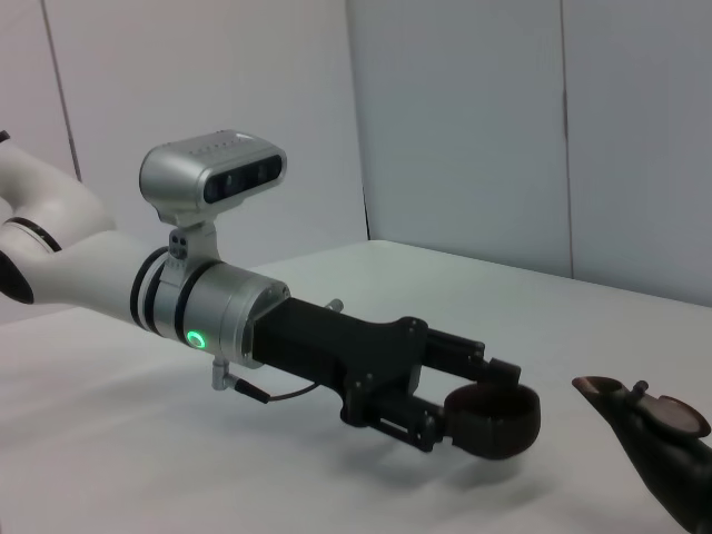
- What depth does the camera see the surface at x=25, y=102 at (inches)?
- About 30.3in
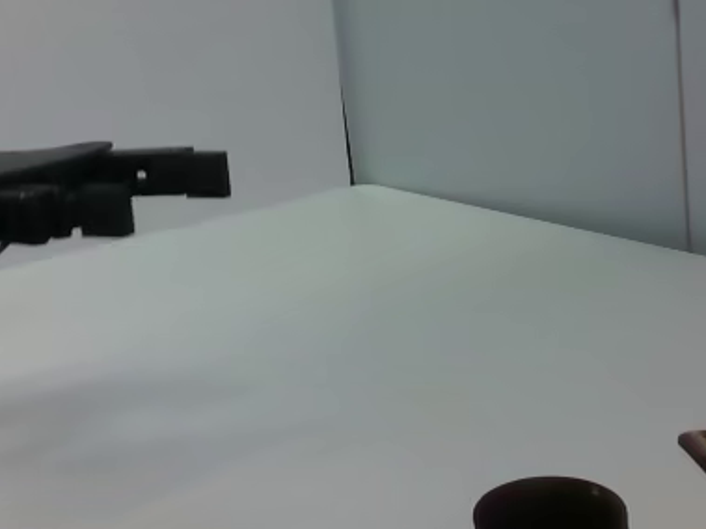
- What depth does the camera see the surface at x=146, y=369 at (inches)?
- About 25.1in
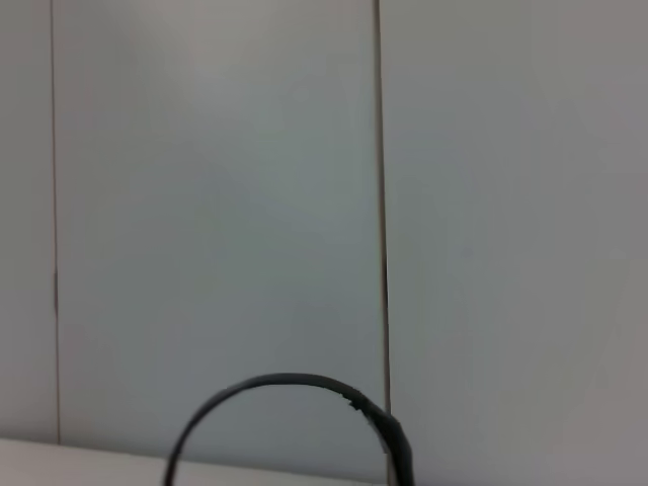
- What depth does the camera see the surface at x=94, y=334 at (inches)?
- About 27.2in
